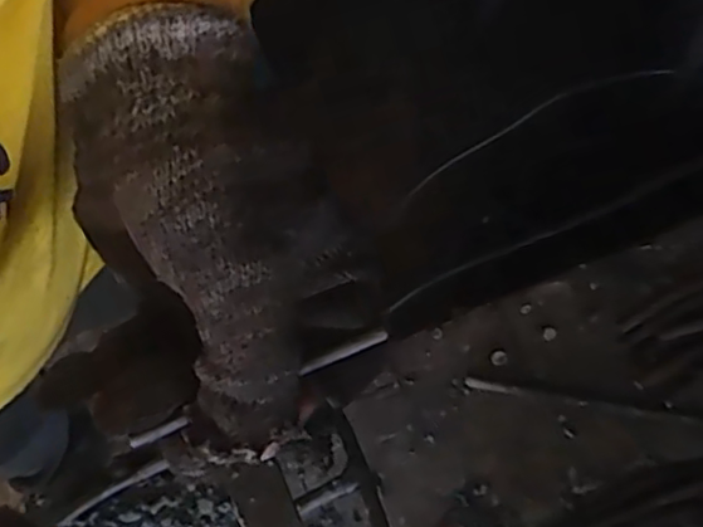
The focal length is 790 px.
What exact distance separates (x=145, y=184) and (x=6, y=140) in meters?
0.056

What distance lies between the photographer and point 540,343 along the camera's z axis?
1.072 ft

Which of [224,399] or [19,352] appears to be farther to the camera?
[19,352]

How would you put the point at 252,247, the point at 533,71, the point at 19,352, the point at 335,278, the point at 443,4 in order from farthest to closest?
1. the point at 443,4
2. the point at 533,71
3. the point at 19,352
4. the point at 335,278
5. the point at 252,247

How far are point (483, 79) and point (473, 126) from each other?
0.263 feet

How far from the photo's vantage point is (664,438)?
32.5 cm

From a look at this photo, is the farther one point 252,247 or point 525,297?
point 525,297

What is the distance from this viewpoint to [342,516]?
31.4cm

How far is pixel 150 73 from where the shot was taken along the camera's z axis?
0.232m

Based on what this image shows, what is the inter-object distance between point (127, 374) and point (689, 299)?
0.230m

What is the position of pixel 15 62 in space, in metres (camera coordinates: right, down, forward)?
(-0.104, -0.062, 0.238)

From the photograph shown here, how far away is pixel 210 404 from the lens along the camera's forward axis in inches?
9.01

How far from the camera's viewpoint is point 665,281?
33.6 cm

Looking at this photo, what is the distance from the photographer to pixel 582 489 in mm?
322

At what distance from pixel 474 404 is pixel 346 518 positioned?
6.8cm

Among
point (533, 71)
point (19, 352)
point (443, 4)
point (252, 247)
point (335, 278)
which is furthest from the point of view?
point (443, 4)

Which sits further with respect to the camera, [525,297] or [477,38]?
[477,38]

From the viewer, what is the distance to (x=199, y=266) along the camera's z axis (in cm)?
22.1

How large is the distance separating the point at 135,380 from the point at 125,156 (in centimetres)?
6.7

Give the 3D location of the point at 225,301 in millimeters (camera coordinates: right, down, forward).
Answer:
(-35, 10, 220)

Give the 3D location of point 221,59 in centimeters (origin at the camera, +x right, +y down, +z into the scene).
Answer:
(-4.1, -6.4, 24.5)

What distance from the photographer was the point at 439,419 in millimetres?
322

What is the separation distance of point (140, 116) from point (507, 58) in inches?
39.53
